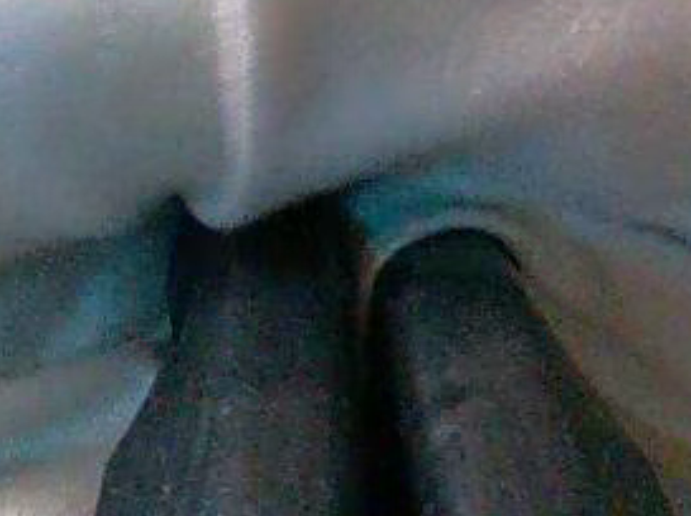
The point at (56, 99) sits 0.064 m from the camera.
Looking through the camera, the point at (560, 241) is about 0.082 m away.
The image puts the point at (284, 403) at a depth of 0.063 m.
